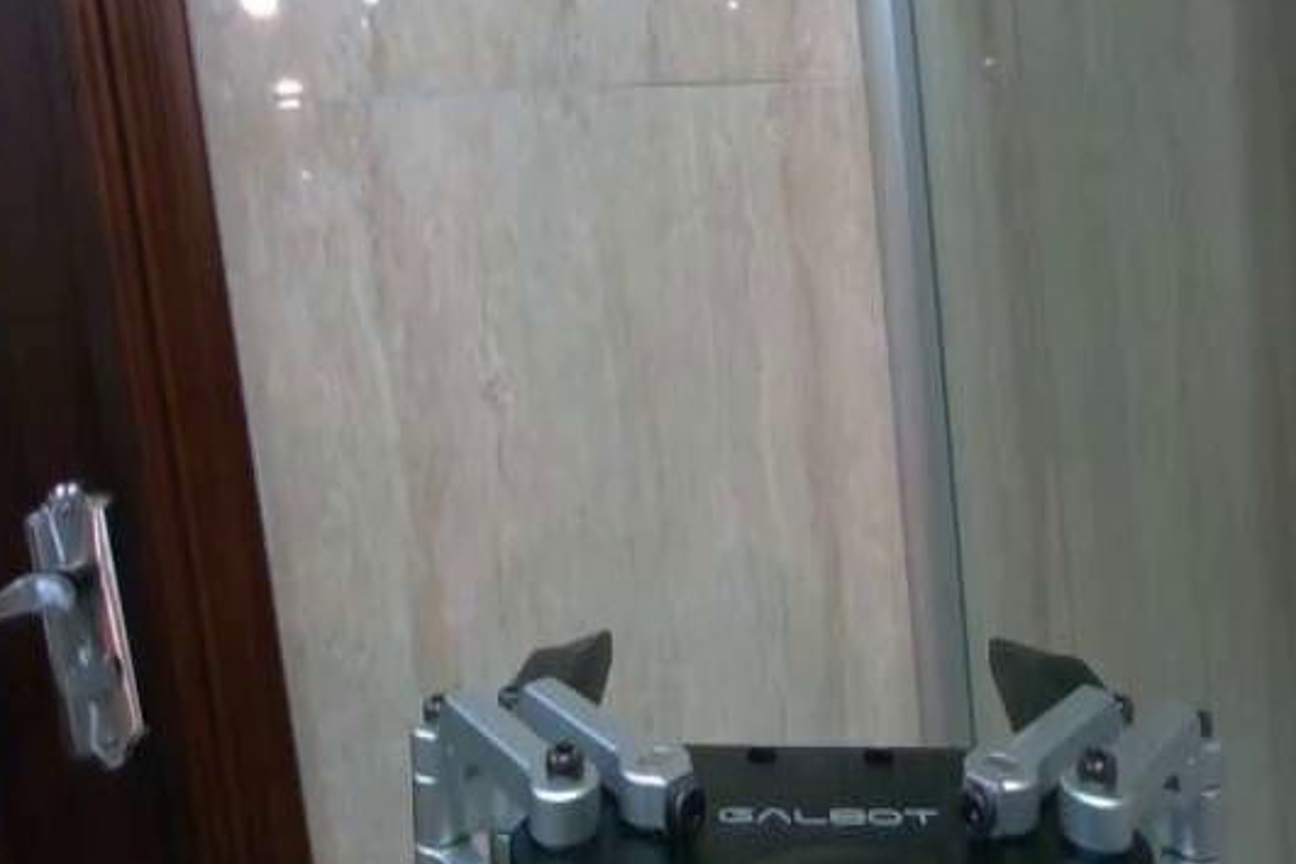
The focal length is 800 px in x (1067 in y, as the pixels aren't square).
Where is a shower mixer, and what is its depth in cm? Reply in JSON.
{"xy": [1058, 848], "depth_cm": 12.4}
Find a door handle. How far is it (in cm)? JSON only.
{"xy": [64, 591], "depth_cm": 53.4}
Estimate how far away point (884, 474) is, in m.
0.73
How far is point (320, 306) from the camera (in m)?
0.53
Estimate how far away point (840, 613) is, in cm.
71.5
